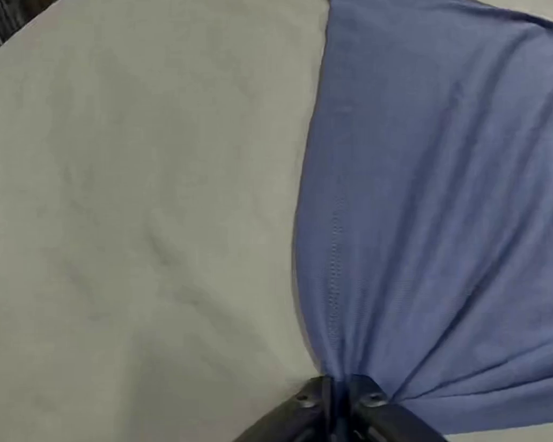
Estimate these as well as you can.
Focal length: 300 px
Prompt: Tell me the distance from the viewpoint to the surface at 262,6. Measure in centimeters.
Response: 27.0 centimeters.

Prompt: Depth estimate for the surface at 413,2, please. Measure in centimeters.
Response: 23.2 centimeters.

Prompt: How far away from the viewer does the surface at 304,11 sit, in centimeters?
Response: 25.5 centimeters.

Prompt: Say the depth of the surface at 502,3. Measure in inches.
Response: 13.2 inches.

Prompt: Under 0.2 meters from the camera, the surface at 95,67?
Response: No.

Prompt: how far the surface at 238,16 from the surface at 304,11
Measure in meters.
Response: 0.064 meters.

